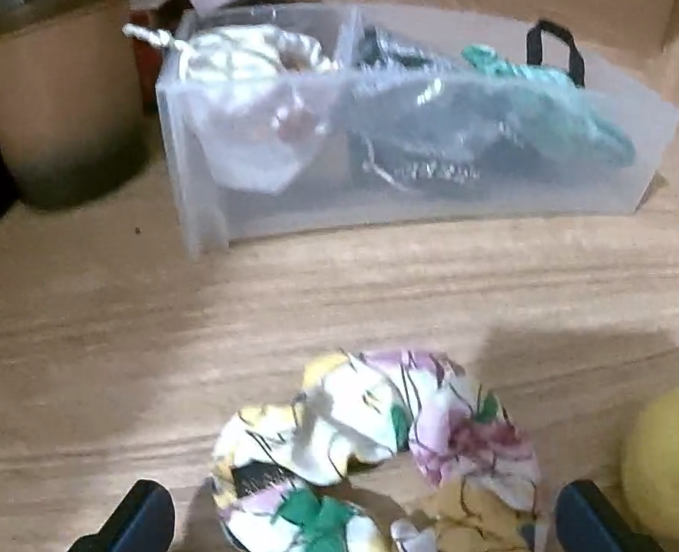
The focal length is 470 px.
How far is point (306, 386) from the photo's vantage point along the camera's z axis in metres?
0.128

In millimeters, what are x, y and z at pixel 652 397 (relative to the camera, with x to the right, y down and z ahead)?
(119, 42, 146)

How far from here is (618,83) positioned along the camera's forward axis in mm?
237

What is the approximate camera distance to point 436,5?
38.1 centimetres

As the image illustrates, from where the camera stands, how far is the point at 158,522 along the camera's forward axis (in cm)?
9.0

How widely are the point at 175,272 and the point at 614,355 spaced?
0.588 feet

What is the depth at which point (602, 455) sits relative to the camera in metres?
0.129

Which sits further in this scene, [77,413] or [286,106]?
[286,106]

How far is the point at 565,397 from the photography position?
0.146 meters

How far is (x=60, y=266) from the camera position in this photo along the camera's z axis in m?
0.189

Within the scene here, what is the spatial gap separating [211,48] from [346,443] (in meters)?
0.149

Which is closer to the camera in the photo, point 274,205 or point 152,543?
point 152,543

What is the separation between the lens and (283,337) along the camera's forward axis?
0.162 metres

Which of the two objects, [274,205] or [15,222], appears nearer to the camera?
[274,205]

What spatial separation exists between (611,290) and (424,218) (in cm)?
9.3

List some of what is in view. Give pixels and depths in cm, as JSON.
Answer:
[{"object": "floral fabric scrunchie", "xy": [381, 487], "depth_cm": 12.1}, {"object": "translucent plastic bin", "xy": [404, 179], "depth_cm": 19.6}]

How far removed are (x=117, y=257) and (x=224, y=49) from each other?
98 mm

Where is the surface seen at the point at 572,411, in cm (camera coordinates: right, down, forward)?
(7.9, 4.4, 14.1)
